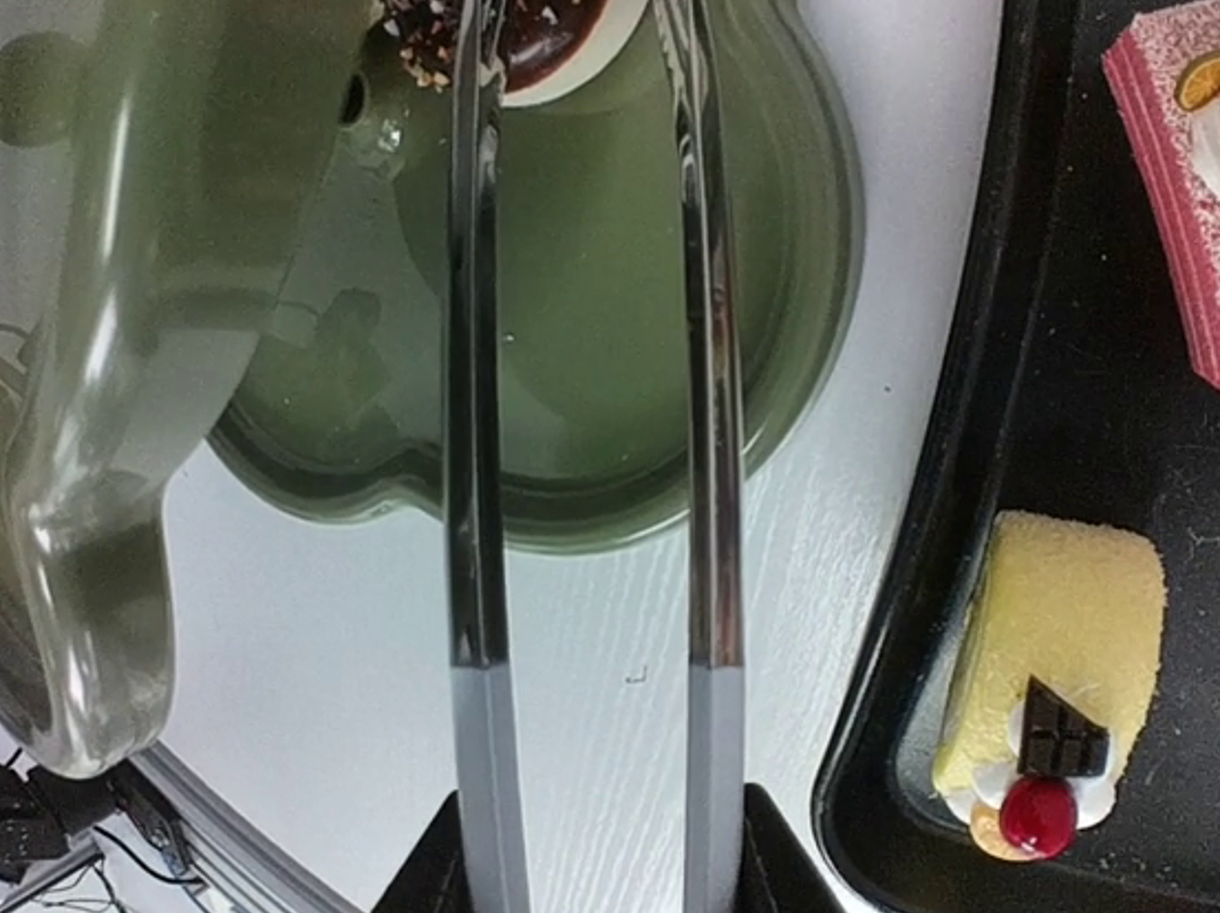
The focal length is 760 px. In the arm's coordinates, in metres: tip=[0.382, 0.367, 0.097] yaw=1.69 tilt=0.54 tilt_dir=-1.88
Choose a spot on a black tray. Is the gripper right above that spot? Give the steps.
Black tray: pixel (1073, 413)
Spot straight below the gripper: (802, 565)
Error right in the picture ≈ 0.058 m
Error up in the picture ≈ 0.042 m
Picture right, in the arm's axes = (cos(yaw), sin(yaw)) = (cos(1.69), sin(1.69)) = (-0.119, 0.993)
Picture up, in the arm's axes = (-sin(yaw), cos(yaw)) = (-0.993, -0.119)
Move = error right × picture right + error up × picture up = 0.058 × (-0.119, 0.993) + 0.042 × (-0.993, -0.119) = (-0.049, 0.053) m
Goal = tip + move = (0.382, 0.367) + (-0.049, 0.053) = (0.333, 0.420) m
Length of the move = √((-0.049)² + 0.053²) = 0.072 m
Lined up (within 0.02 m)? 0.072 ≥ 0.02, so no
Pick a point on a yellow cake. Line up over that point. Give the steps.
Yellow cake: pixel (1066, 607)
Spot straight below the gripper: (802, 565)
Error right in the picture ≈ 0.059 m
Error up in the picture ≈ 0.015 m, after correcting for the viewing angle (in raw pixels, the point is below the landing spot)
Picture right, in the arm's axes = (cos(yaw), sin(yaw)) = (cos(1.69), sin(1.69)) = (-0.119, 0.993)
Picture up, in the arm's axes = (-sin(yaw), cos(yaw)) = (-0.993, -0.119)
Move = error right × picture right + error up × picture up = 0.059 × (-0.119, 0.993) + 0.015 × (-0.993, -0.119) = (-0.022, 0.057) m
Goal = tip + move = (0.382, 0.367) + (-0.022, 0.057) = (0.360, 0.424) m
Length of the move = √((-0.022)² + 0.057²) = 0.061 m
Lined up to begin with (within 0.02 m)? 0.061 ≥ 0.02, so no
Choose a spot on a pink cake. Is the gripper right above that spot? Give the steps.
Pink cake: pixel (1205, 82)
Spot straight below the gripper: (802, 565)
Error right in the picture ≈ 0.074 m
Error up in the picture ≈ 0.103 m
Picture right, in the arm's axes = (cos(yaw), sin(yaw)) = (cos(1.69), sin(1.69)) = (-0.119, 0.993)
Picture up, in the arm's axes = (-sin(yaw), cos(yaw)) = (-0.993, -0.119)
Move = error right × picture right + error up × picture up = 0.074 × (-0.119, 0.993) + 0.103 × (-0.993, -0.119) = (-0.111, 0.061) m
Goal = tip + move = (0.382, 0.367) + (-0.111, 0.061) = (0.271, 0.428) m
Length of the move = √((-0.111)² + 0.061²) = 0.127 m
Lined up (within 0.02 m)? 0.127 ≥ 0.02, so no
